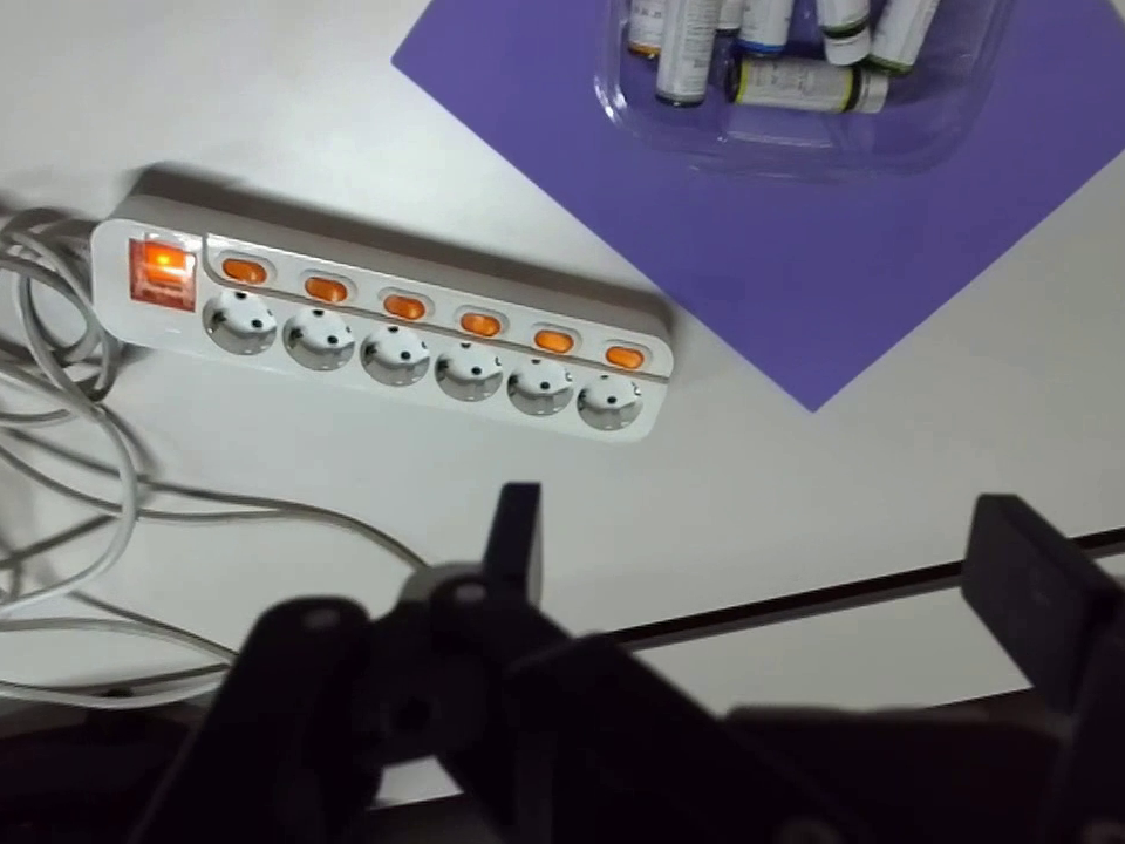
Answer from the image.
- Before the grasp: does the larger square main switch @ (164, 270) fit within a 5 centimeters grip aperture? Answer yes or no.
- Yes
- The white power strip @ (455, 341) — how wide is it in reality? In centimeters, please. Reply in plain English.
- From the image, the width of the white power strip @ (455, 341) is estimated at 8.2 centimeters.
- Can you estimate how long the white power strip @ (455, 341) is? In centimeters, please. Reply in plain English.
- The longest measurement of the white power strip @ (455, 341) is around 31.2 centimeters.
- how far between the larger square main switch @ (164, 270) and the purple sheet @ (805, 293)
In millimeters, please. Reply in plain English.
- The purple sheet @ (805, 293) lies at a distance from the larger square main switch @ (164, 270) of about 356 millimeters.
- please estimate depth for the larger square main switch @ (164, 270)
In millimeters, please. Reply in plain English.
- The camera sees the larger square main switch @ (164, 270) at a depth of 448 millimeters.
